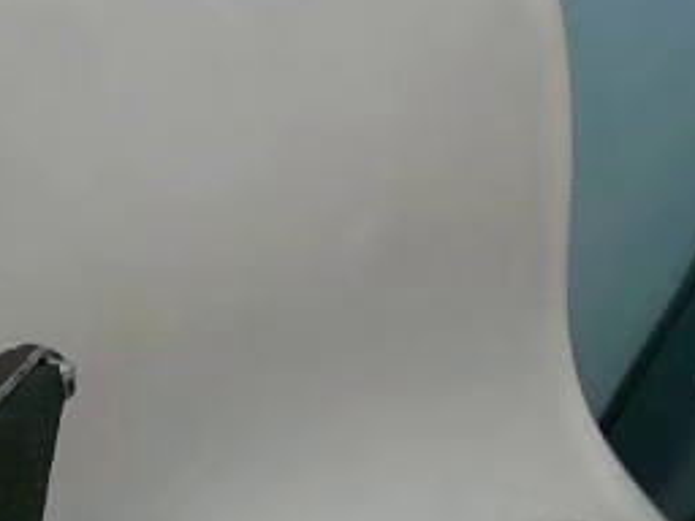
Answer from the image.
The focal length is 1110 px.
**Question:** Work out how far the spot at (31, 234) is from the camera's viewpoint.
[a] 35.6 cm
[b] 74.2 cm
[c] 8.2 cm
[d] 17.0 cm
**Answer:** [a] 35.6 cm

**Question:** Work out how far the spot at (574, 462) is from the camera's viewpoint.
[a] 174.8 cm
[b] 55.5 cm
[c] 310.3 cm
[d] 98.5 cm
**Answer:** [b] 55.5 cm

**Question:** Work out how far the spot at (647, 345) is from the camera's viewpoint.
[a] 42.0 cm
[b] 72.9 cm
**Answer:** [b] 72.9 cm

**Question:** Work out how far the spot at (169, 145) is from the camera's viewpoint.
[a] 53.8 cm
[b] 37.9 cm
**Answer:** [b] 37.9 cm

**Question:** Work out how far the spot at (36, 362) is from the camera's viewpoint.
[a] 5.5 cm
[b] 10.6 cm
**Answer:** [b] 10.6 cm

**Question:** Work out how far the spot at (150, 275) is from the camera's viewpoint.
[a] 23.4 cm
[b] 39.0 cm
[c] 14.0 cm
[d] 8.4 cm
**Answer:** [b] 39.0 cm

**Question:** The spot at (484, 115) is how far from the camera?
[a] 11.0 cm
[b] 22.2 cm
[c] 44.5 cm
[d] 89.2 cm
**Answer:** [c] 44.5 cm

